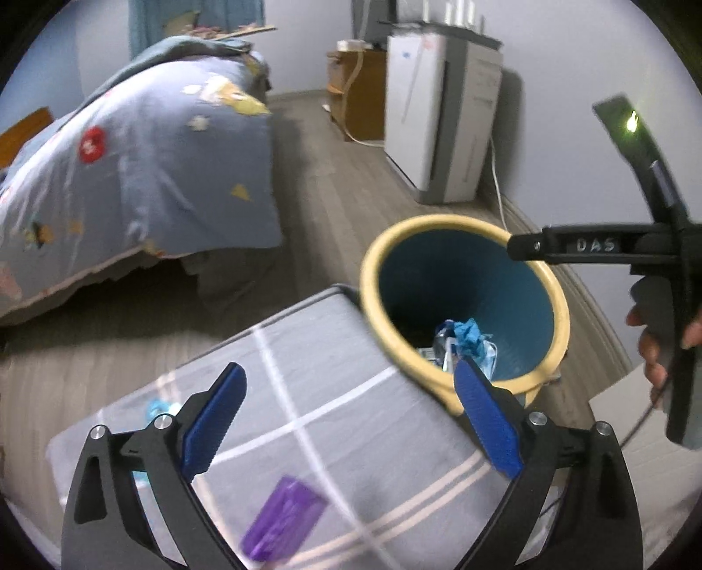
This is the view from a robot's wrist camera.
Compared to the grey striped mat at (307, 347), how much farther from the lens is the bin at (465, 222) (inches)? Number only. 3.3
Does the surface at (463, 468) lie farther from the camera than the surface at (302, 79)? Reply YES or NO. NO.
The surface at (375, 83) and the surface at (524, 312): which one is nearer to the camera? surface at (524, 312)
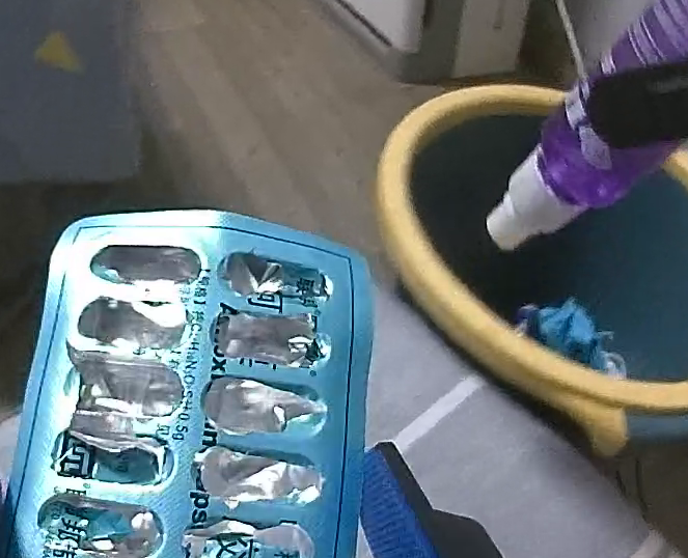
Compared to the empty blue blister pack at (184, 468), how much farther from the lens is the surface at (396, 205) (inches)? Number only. 8.7
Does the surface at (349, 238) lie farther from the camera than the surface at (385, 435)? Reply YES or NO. YES.
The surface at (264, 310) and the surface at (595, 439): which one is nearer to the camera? surface at (264, 310)
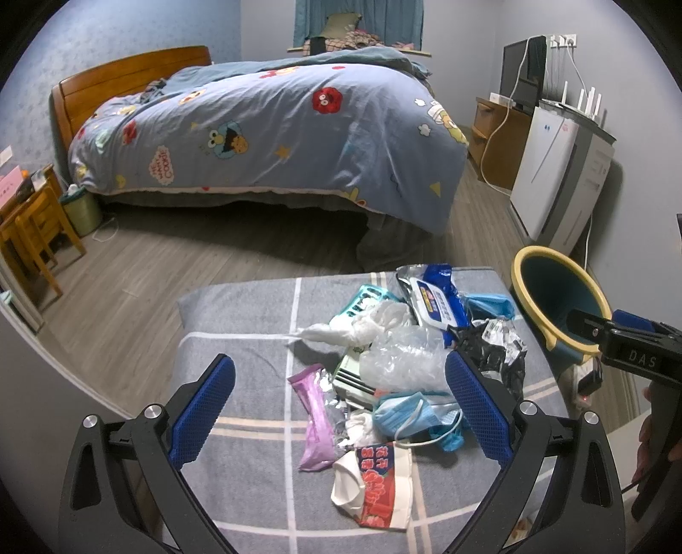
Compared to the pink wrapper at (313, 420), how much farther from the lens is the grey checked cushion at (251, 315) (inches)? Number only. 4.6
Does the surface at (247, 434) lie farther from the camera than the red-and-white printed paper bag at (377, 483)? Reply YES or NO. YES.
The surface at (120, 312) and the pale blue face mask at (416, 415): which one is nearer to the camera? pale blue face mask at (416, 415)
